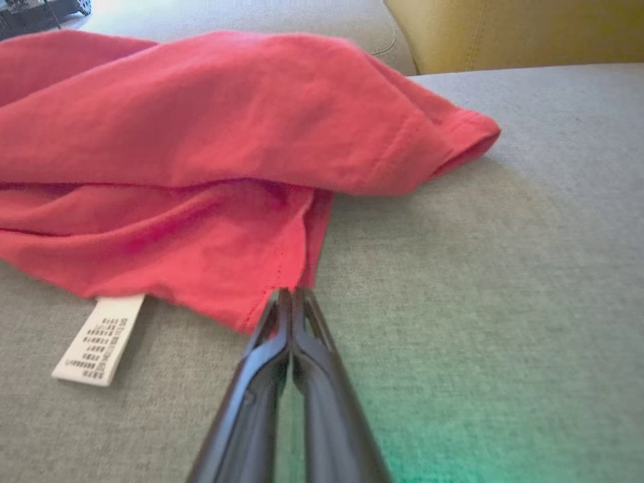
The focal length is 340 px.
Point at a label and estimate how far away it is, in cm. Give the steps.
Location: (99, 339)
Edges: (79, 382), (113, 298)
Size in the image = sqrt((113 - 79)^2 + (382 - 298)^2) = 91 px
Physical size ≈ 3.4 cm
Distance = focal length * physical size / size in the image = 340 * 3.4 / 91 = 12.7 cm
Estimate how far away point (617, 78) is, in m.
0.24
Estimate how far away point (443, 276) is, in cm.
14.8
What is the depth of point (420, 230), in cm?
16.5
